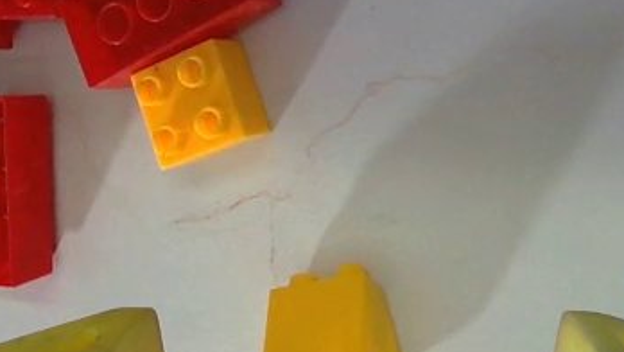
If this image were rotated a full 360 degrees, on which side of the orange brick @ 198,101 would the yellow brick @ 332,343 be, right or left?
right

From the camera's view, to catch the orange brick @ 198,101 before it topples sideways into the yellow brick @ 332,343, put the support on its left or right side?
right

